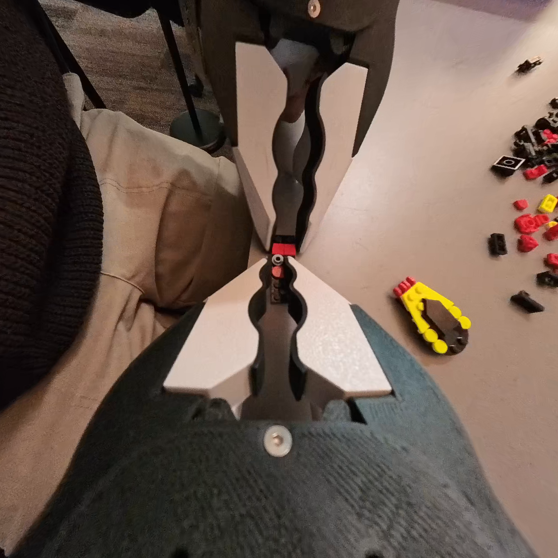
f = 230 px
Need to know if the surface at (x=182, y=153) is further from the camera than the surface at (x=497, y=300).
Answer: Yes.
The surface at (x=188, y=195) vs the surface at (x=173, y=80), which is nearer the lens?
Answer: the surface at (x=188, y=195)
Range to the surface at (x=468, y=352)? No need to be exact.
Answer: 6 in.
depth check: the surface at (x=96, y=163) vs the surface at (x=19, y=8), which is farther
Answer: I'd go with the surface at (x=96, y=163).
